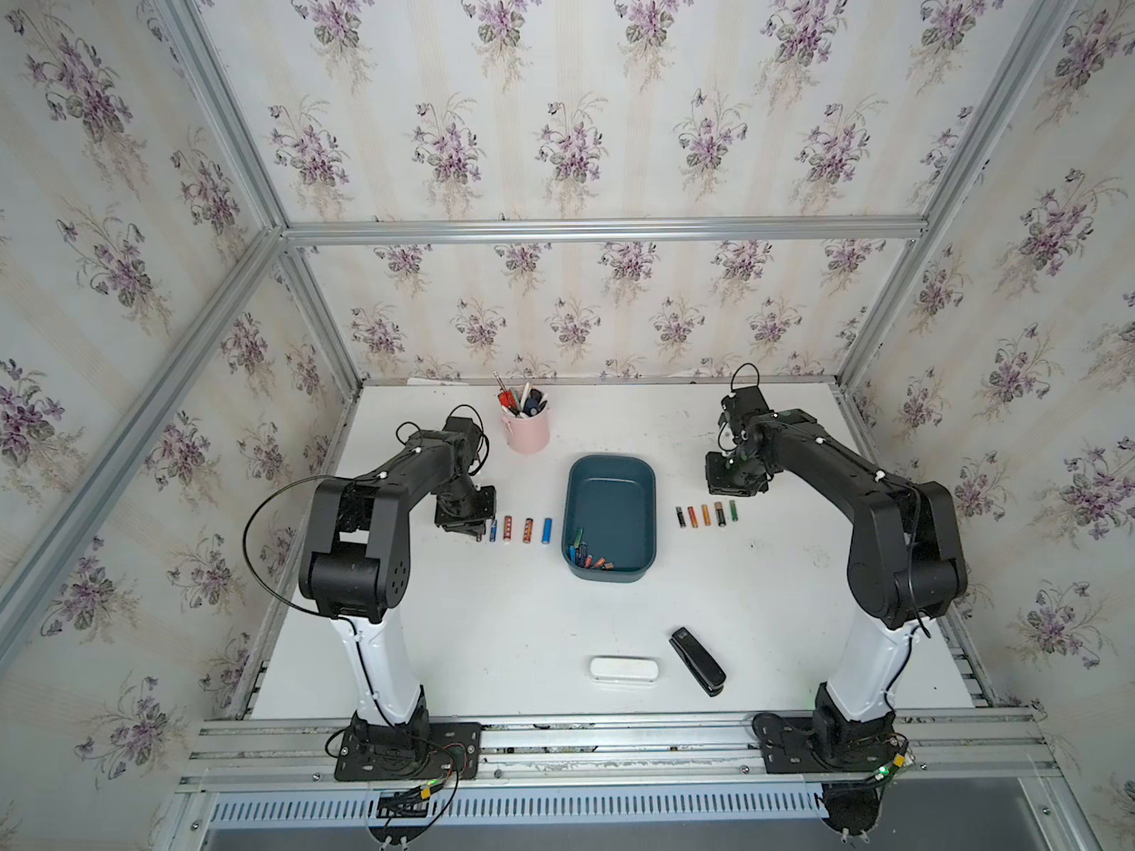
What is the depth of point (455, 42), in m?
0.768
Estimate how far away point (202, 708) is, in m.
0.784
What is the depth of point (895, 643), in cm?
55.5
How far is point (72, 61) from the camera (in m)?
0.587
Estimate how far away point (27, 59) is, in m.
0.540
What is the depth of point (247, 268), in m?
0.849
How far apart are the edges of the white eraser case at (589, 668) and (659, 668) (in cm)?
10.7
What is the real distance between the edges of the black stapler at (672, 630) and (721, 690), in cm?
10.8
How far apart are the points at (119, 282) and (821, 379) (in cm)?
132.5
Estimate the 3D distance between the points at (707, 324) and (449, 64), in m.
0.691
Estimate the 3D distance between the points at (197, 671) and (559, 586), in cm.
56.2
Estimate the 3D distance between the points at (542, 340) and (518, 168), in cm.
37.5
